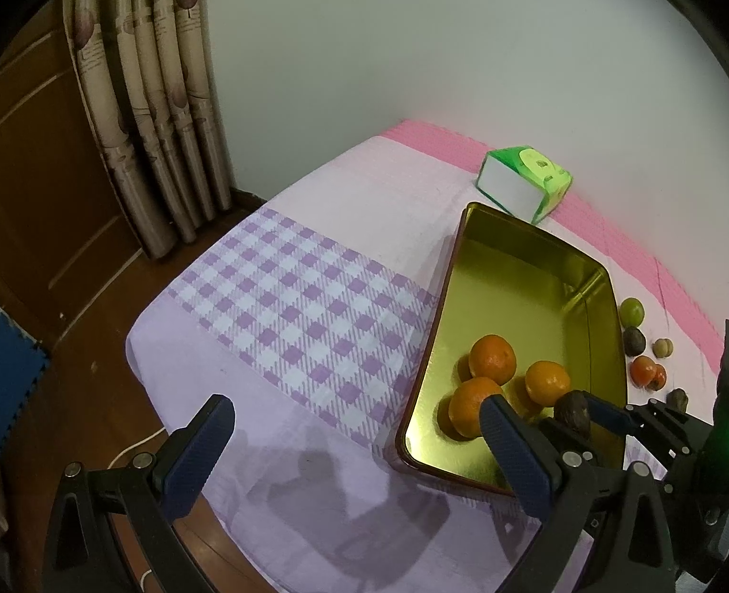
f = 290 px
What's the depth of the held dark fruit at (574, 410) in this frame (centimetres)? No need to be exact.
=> The held dark fruit at (574, 410) sits about 15cm away.
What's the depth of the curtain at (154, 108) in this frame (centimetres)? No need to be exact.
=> The curtain at (154, 108) sits about 54cm away.
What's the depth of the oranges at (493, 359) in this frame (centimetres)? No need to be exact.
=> The oranges at (493, 359) sits about 19cm away.
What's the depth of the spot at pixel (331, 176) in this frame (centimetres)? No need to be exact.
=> The spot at pixel (331, 176) sits about 34cm away.
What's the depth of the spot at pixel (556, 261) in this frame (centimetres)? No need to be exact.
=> The spot at pixel (556, 261) sits about 26cm away.
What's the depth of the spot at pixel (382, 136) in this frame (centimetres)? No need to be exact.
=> The spot at pixel (382, 136) sits about 43cm away.
